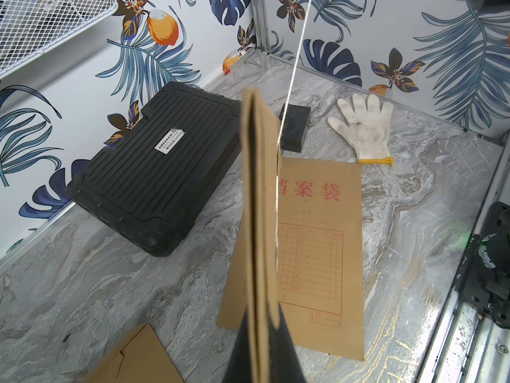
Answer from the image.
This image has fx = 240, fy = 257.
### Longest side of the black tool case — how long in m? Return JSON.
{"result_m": 0.351}

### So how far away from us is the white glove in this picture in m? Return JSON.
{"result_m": 0.567}

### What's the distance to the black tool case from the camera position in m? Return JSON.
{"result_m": 0.465}

